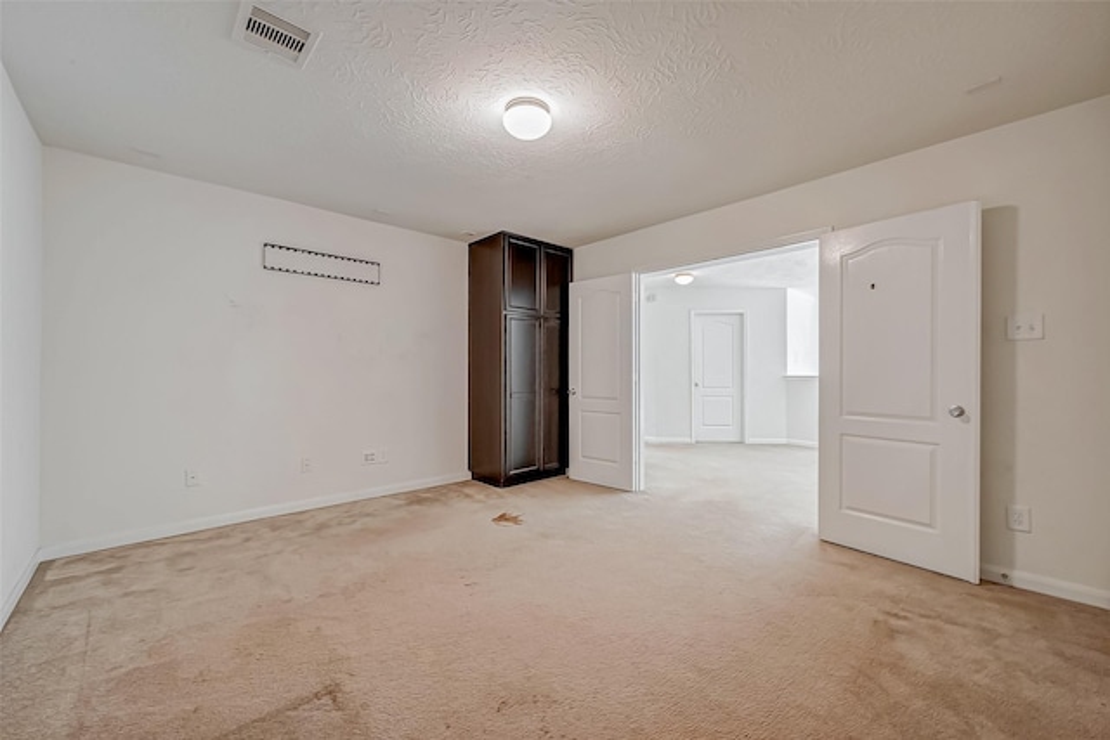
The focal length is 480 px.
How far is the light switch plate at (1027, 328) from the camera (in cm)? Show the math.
Edges: (1006, 327), (1043, 327)
Real size ≈ 19.7 cm
Size in pixels = 1043 - 1006 = 37 px
Distance from the camera = focal length × real size / size in pixels = 480 × 19.7 / 37 = 255.6 cm
